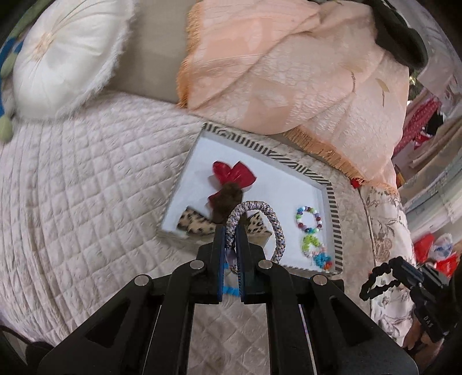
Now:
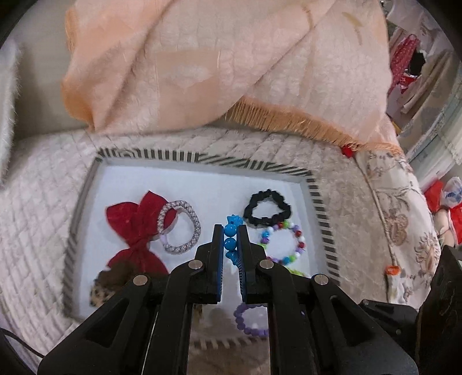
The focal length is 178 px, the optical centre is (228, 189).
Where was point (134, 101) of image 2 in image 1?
[228, 100]
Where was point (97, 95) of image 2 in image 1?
[203, 84]
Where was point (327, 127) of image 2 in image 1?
[344, 160]
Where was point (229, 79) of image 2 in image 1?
[297, 111]
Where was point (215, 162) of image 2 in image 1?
[278, 159]
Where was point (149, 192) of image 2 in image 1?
[239, 162]
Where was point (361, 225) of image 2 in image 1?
[356, 233]
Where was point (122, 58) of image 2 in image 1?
[236, 68]
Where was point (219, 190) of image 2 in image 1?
[276, 177]
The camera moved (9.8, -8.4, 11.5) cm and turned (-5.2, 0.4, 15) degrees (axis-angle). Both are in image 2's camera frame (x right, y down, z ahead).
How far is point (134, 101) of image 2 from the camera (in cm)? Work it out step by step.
In image 1: (228, 100)
Lens distortion: too large to triangulate
Estimated depth ~ 24.3 cm
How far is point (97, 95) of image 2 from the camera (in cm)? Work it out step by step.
In image 1: (203, 84)
Lens distortion: too large to triangulate
Estimated depth ~ 20.4 cm
